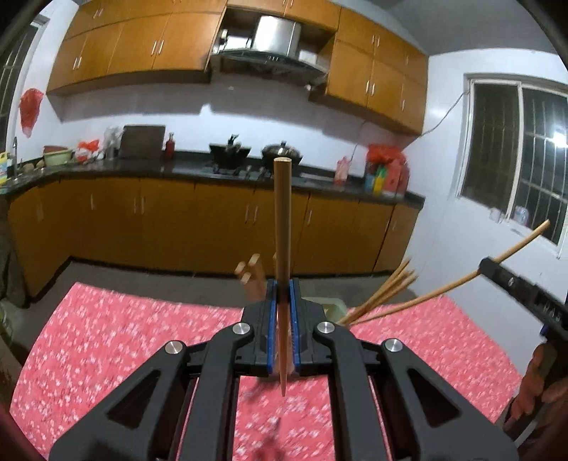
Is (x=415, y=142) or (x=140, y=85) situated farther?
(x=415, y=142)

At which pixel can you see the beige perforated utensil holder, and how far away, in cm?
[332,306], 33.5 cm

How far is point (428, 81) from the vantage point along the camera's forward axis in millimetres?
1503

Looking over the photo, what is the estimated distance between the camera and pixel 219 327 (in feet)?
1.33

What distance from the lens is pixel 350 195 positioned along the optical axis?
155.8 cm

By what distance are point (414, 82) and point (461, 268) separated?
5.835ft

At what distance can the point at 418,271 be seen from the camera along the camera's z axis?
177.8 cm

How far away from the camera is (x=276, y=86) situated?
162.0 cm

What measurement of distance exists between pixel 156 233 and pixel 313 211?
1.10 meters

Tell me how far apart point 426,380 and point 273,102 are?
6.569ft

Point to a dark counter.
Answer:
(142, 167)

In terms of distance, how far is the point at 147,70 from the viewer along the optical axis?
1006 millimetres

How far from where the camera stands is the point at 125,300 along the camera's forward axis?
385mm

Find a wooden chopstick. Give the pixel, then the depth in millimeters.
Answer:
(282, 227), 96 millimeters

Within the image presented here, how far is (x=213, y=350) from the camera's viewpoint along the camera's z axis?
2.52 inches

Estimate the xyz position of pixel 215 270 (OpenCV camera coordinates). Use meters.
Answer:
(-0.490, 0.288, 1.521)

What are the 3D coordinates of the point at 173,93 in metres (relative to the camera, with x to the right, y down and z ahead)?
(-0.933, -1.161, 1.421)

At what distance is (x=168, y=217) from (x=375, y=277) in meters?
1.88

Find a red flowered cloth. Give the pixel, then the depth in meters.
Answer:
(124, 340), 0.293 meters
